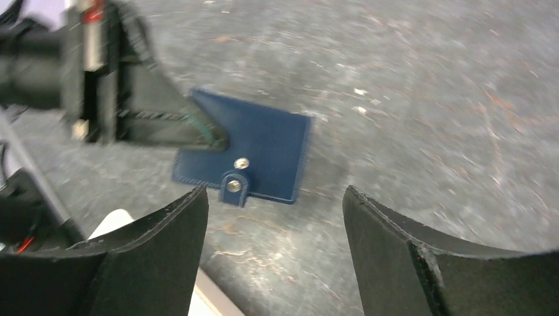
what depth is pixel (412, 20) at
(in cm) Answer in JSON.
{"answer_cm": 34.3}
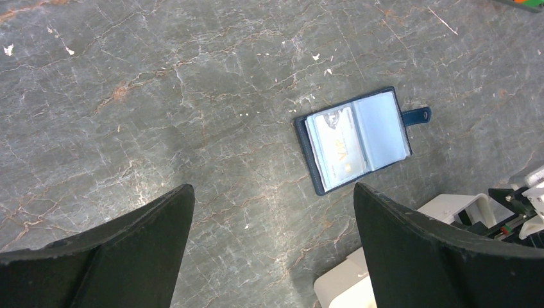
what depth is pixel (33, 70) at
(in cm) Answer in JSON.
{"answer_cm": 26.0}
